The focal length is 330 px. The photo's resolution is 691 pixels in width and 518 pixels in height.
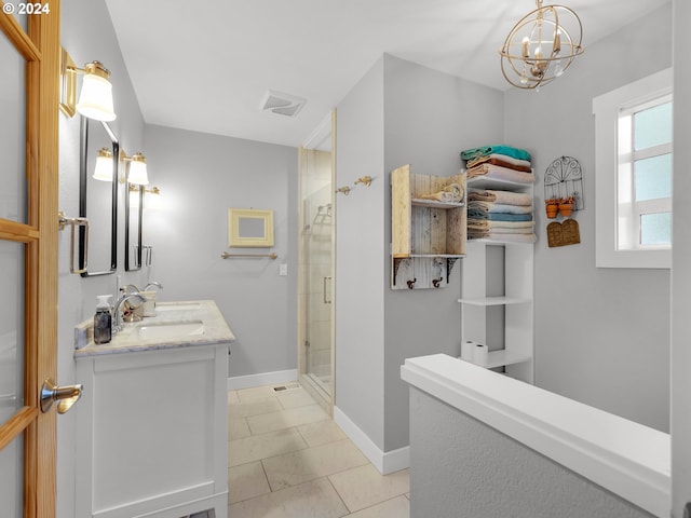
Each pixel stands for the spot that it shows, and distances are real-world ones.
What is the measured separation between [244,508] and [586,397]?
2.05 metres

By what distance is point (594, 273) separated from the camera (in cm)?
195

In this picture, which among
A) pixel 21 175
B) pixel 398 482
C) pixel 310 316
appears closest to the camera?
pixel 21 175

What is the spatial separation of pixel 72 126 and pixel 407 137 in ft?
5.52

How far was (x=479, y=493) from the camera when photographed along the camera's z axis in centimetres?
75

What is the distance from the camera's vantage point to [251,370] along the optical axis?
134 inches

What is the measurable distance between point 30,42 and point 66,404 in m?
0.77

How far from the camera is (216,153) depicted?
3.29m

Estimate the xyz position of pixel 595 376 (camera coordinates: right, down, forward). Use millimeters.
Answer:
(1469, 688, 1955)

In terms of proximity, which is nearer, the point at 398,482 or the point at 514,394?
the point at 514,394

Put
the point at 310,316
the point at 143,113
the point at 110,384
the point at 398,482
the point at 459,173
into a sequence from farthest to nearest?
the point at 310,316, the point at 143,113, the point at 459,173, the point at 398,482, the point at 110,384

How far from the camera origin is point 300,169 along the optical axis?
3564 mm

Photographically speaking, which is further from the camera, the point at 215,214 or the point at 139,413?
the point at 215,214

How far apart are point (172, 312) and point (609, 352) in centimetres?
286

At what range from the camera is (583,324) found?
6.60ft

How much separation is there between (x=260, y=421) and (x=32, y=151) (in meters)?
2.50

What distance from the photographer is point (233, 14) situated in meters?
1.73

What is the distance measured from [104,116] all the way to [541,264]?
2493 mm

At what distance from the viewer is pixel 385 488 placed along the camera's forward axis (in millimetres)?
1896

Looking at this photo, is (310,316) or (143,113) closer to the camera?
(143,113)

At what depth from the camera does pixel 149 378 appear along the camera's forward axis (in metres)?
1.49

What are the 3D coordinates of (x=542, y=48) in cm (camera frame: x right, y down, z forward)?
(122, -131, 206)

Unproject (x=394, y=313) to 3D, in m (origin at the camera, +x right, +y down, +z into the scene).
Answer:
(0.31, 0.34, 2.08)
